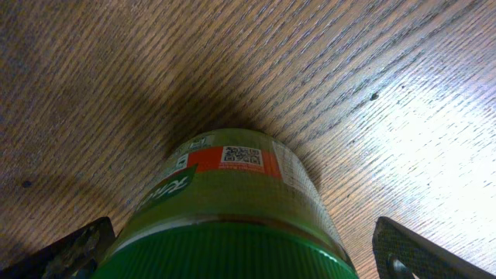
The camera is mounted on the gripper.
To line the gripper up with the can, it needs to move 0.3 centimetres left.
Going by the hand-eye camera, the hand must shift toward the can up.
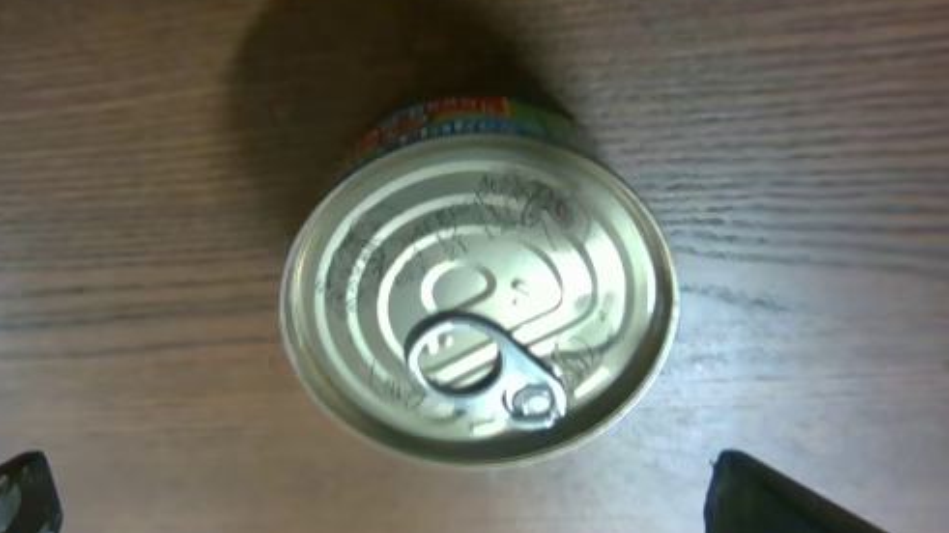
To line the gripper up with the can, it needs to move 1.8 centimetres right.
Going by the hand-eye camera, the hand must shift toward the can up.
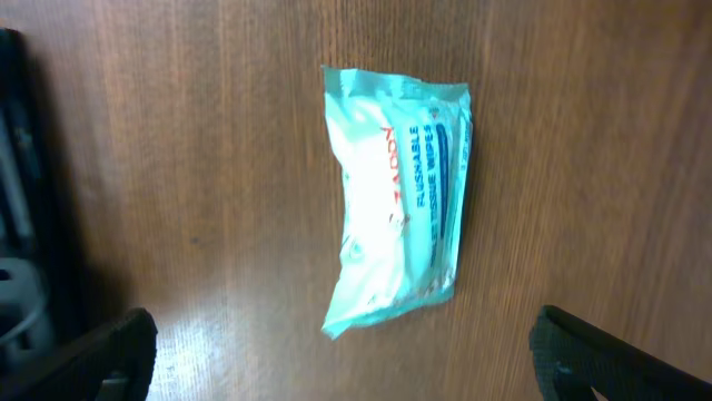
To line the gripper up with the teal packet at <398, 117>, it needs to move 1.8 centimetres right.
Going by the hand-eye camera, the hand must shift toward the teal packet up.
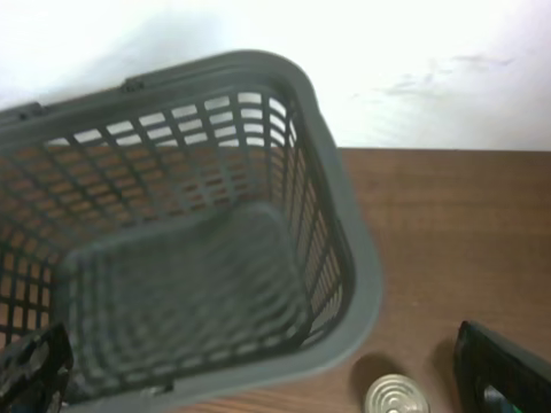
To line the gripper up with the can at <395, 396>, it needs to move 15.3 centimetres right.
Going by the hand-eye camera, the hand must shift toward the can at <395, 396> down.
